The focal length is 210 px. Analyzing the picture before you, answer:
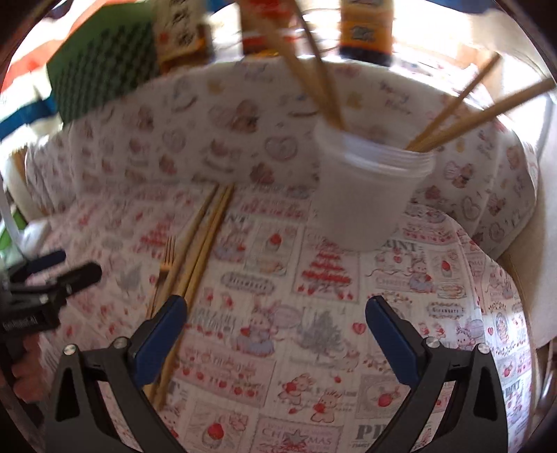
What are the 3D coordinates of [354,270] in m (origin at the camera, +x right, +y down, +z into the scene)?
(0.065, 0.030, 0.169)

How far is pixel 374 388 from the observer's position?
10.4cm

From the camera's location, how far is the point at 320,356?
0.407 feet

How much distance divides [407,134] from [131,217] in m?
0.33

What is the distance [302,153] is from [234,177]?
3.51 inches

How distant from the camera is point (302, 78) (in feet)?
0.34

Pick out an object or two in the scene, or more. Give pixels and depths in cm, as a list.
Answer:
- cup [368,194]: 13.2 cm

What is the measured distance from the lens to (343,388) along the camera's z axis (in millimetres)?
108

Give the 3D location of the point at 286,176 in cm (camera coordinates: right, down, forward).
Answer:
(1.1, -6.7, 24.0)

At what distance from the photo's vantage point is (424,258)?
6.76 inches

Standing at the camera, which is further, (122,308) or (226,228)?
(226,228)

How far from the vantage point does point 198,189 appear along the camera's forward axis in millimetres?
252

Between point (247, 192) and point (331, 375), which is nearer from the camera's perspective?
point (331, 375)

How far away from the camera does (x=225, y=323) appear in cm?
14.2

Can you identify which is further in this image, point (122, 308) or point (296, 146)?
point (296, 146)

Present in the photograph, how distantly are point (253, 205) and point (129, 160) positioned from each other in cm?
20.8

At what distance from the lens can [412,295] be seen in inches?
5.83

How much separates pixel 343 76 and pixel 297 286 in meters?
0.18
